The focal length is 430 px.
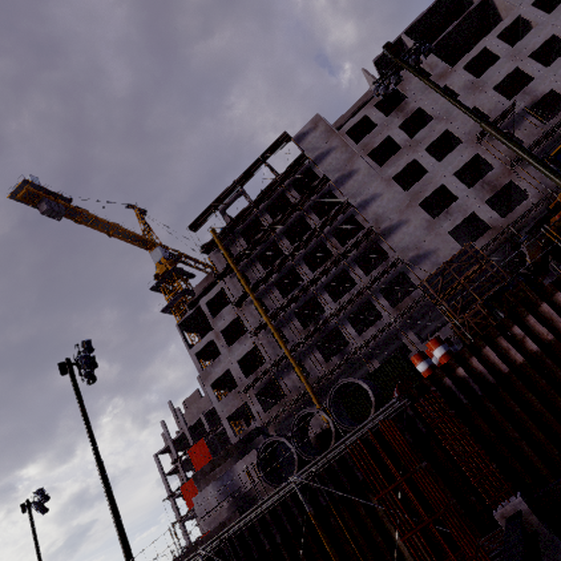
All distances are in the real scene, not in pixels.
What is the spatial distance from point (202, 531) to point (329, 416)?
70708 mm

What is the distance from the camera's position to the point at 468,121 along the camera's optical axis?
38873 millimetres

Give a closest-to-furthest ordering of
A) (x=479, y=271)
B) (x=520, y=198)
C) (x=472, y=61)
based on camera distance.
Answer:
(x=479, y=271), (x=520, y=198), (x=472, y=61)

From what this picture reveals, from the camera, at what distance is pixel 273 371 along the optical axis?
42.1m

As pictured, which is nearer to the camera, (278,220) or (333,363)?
(333,363)

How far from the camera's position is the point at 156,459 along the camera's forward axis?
7624 centimetres

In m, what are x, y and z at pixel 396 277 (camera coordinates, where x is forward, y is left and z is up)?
(40.46, -11.14, 0.30)

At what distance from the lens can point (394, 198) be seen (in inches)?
1600

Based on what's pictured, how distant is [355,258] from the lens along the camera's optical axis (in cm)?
4108

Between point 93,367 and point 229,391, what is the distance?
2630 centimetres

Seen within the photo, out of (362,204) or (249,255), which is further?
(249,255)

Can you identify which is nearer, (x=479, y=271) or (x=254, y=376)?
(x=479, y=271)

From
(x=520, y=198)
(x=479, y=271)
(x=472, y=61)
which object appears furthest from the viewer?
(x=472, y=61)

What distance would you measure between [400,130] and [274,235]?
16.5m

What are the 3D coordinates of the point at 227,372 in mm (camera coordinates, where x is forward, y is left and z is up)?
(47043, 5739, -10118)

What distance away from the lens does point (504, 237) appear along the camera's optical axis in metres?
34.8

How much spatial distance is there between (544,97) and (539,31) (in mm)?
6243

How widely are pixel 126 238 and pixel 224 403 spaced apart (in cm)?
3553

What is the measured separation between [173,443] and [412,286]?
52946 mm

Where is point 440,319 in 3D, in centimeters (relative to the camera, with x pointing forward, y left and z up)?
(4505, -1708, -420)

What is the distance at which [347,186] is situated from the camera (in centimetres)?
4338

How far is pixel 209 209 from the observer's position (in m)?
50.1

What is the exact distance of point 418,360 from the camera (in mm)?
14214
